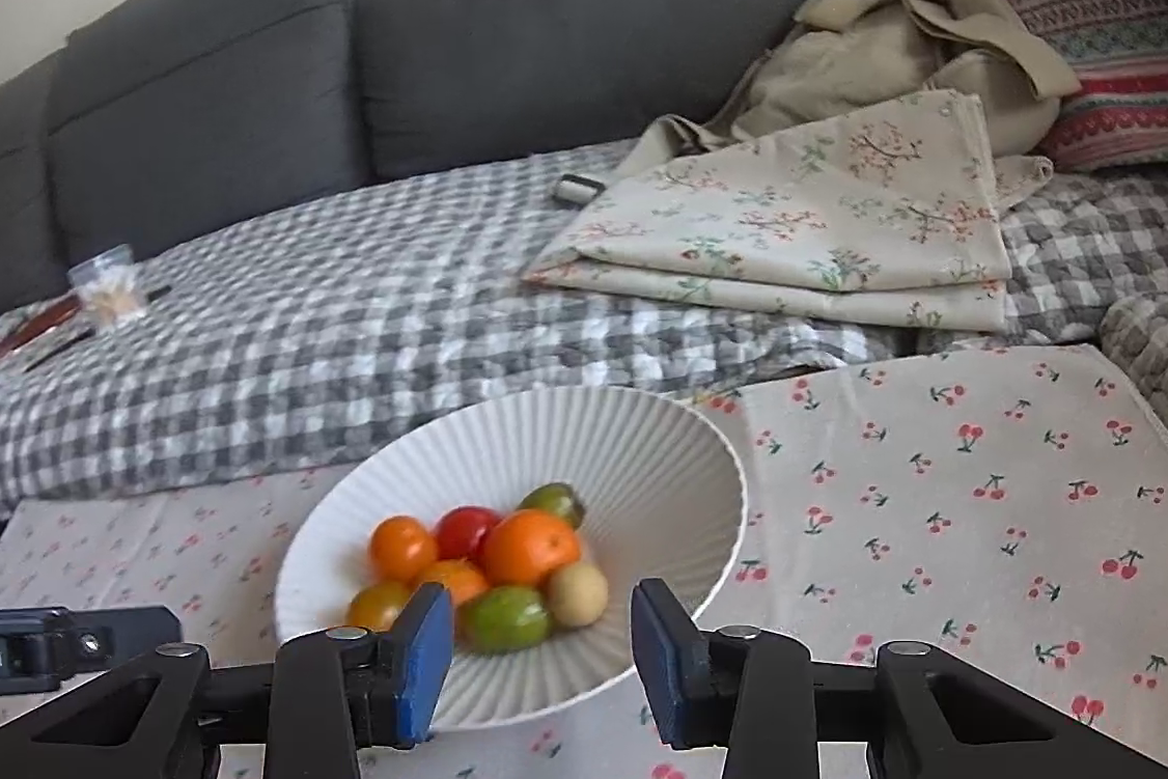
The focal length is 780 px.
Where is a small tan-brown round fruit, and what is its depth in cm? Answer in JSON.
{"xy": [579, 592], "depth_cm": 30.2}
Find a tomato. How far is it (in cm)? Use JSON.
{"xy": [527, 546], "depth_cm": 32.5}
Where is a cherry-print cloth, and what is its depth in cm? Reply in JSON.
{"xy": [1005, 508], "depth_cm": 29.5}
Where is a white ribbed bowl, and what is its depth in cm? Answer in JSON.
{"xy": [659, 480], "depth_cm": 35.8}
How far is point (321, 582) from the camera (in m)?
0.351
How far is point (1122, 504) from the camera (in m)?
0.261
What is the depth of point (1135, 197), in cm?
40.0
